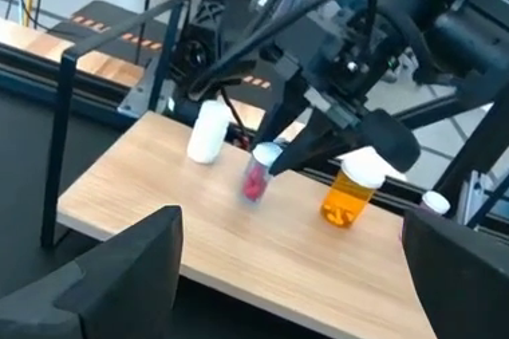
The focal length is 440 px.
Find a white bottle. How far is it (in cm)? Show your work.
Location: (214, 115)
Endpoints: (198, 162), (220, 102)
Apparent size = sqrt((220 - 198)**2 + (162 - 102)**2) = 64 px
Actual size ~ 6.7 cm
Distance from the camera = focal length * actual size / apparent size = 440 * 6.7 / 64 = 46.1 cm
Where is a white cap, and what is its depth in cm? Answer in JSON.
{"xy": [363, 165], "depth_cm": 44.2}
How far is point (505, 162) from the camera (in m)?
0.531
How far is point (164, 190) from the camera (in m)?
0.402
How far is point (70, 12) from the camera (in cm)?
274.2
